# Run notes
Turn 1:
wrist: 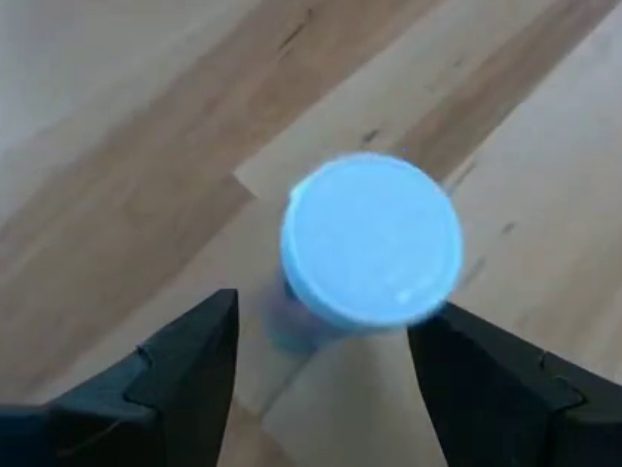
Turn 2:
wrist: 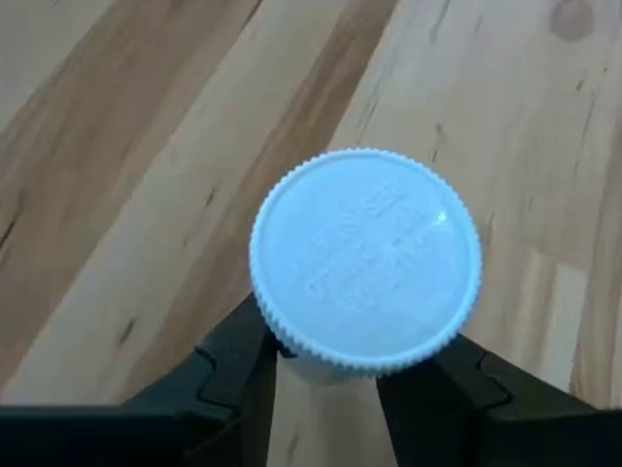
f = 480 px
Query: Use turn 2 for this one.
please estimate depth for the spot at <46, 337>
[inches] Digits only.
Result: 4.4
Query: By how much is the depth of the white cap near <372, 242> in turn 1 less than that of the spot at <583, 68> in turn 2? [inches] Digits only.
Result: 4.4
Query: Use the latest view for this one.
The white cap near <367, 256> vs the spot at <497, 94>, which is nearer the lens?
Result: white cap near <367, 256>
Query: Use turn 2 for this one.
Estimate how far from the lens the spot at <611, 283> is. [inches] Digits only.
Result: 5.7
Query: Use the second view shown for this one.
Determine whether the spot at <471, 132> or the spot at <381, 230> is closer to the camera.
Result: spot at <381, 230>
